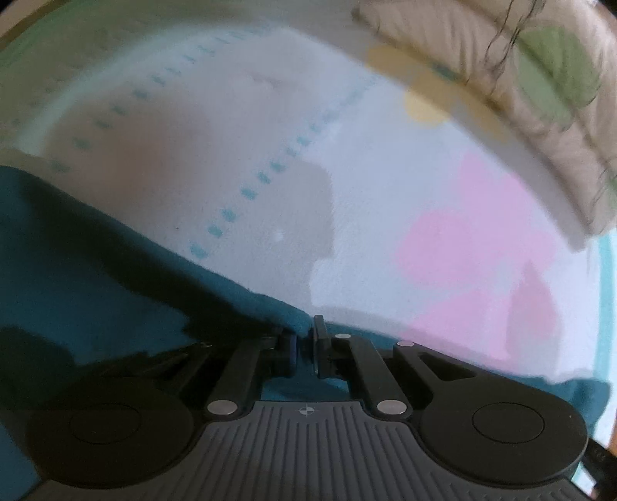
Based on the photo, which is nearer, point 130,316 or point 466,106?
point 130,316

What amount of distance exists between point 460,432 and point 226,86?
227mm

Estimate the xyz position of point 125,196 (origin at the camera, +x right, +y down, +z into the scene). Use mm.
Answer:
(-101, -33, 140)

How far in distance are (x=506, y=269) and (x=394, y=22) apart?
1.081 feet

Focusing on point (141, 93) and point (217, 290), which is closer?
point (217, 290)

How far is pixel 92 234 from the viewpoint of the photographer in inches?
5.09

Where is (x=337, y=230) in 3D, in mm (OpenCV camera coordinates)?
(20, -14, 162)

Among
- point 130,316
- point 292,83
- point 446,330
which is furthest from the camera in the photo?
point 292,83

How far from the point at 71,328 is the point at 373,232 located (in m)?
0.176

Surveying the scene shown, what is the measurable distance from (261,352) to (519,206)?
26.2cm

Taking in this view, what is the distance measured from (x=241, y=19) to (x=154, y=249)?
252 mm

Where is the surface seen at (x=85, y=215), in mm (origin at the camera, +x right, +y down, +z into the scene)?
(-124, -23, 131)

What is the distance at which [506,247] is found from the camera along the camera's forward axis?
0.631ft

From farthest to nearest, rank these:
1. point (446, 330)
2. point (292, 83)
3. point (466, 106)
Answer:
1. point (466, 106)
2. point (292, 83)
3. point (446, 330)

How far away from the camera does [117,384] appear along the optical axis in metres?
0.060

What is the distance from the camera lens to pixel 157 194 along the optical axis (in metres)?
0.145

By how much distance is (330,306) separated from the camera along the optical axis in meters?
0.147

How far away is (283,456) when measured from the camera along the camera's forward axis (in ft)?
0.152

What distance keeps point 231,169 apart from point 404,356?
0.437 ft

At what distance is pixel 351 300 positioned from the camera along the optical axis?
0.494ft

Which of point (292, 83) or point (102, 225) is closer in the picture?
point (102, 225)

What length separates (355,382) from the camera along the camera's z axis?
0.256 feet

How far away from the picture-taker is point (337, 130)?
187 millimetres
